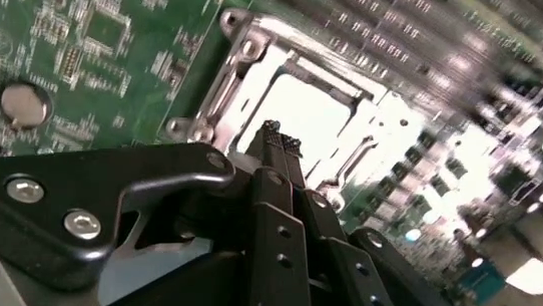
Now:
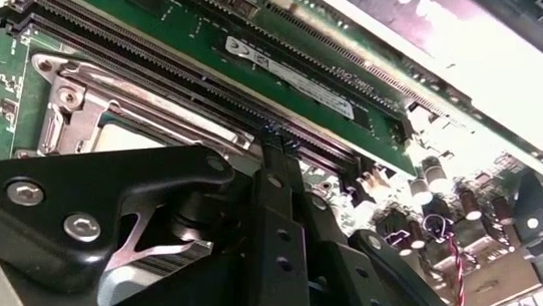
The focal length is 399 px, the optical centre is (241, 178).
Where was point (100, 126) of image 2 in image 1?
[271, 81]
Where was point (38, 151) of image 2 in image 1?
[198, 115]
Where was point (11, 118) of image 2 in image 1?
[176, 84]
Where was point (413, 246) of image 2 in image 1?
[541, 199]
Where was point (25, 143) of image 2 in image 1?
[181, 111]
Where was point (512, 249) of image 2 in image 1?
out of view
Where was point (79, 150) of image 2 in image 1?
[241, 110]
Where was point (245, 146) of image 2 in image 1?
[404, 94]
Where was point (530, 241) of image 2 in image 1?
out of view
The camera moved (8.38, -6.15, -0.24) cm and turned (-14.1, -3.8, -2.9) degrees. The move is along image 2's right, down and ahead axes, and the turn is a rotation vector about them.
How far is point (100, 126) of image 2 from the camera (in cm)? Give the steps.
Match in image 1: (271, 81)
Lens distortion: small
With the camera's turn undone = (271, 81) rotated by (14.1, 3.8, 2.9) degrees = (310, -31)
Shift in x = 310 - 100 = 210 px
Pixels from centre = 310 - 241 = 69 px
Depth = (focal length * move right - pixels from centre * move ahead) / shift = (399 * 8.38 - 69 * (-0.24)) / 210 = (3343.62 - (-16.56)) / 210 = 3360.18 / 210 = 16.0 cm
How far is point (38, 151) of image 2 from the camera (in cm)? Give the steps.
Match in image 1: (198, 115)
Lens distortion: small
With the camera's turn undone = (198, 115) rotated by (14.1, 3.8, 2.9) degrees = (229, 7)
Shift in x = 229 - 38 = 191 px
Pixels from centre = 229 - 241 = -12 px
Depth = (focal length * move right - pixels from centre * move ahead) / shift = (399 * 8.38 - (-12) * (-0.24)) / 191 = (3343.62 - 2.88) / 191 = 3340.74 / 191 = 17.5 cm
